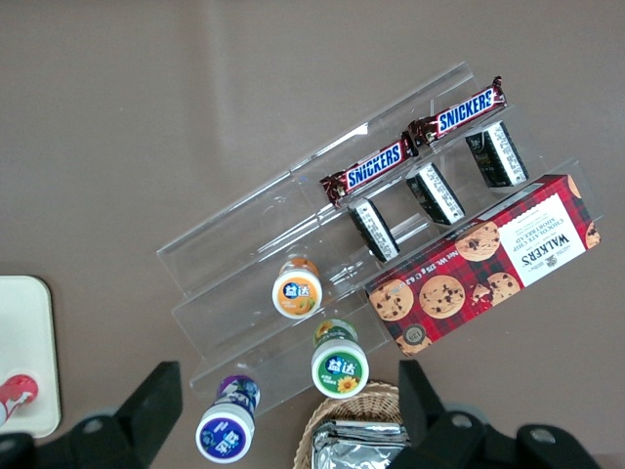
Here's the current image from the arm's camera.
Prompt: Give me the depth of the spot at 437,451.
(a) 2in
(b) 4in
Response: b

Prompt: Give me the depth of the spot at 318,153.
(a) 22in
(b) 35in
(c) 14in
(d) 9in
Response: a

Prompt: the depth at the spot at 187,76?
(a) 21in
(b) 11in
Response: a

Prompt: Give the depth of the spot at 330,249 relative to the camera.
(a) 16in
(b) 23in
(c) 11in
(d) 33in
Response: b

Prompt: Tell me the distance from the viewpoint to the spot at 137,298.
(a) 23in
(b) 35in
Response: a

Prompt: Taking depth into account, what's the distance between the spot at 414,199 and the spot at 478,160?
(a) 5in
(b) 3in
Response: a

